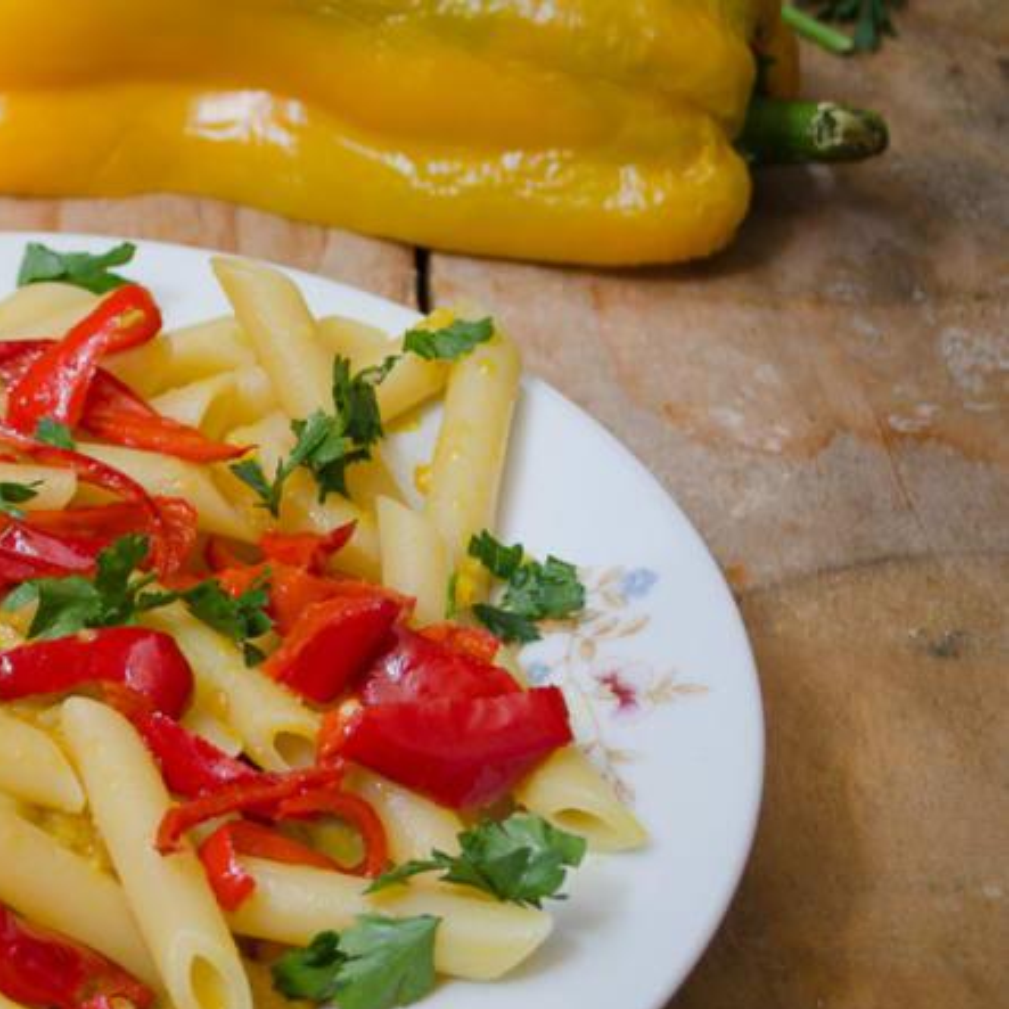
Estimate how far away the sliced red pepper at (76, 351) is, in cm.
52.2
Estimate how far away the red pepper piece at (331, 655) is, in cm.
48.3
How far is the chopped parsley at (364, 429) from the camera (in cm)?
52.9
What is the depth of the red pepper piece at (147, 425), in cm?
52.5
